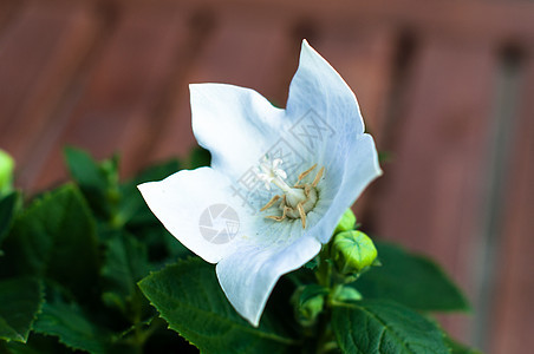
<question>Edge to edge, how wide is the flower center, in inches? Format: JSON</question>
<answer>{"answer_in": 0.6}</answer>
<question>what is distance between the white petal @ x=346, y=182 and the flower center @ x=291, y=195
I need it in inches. Format: JSON</question>
<answer>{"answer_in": 1.3}</answer>
<question>Estimate depth: the green leaf @ x=410, y=282. I need it in inches. Format: JSON</question>
<answer>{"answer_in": 10.8}</answer>
<question>Measure the star-shaped flower @ x=273, y=159 to the green leaf @ x=410, y=282, straight line. I need it in inches. Format: JSON</question>
<answer>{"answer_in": 2.6}</answer>
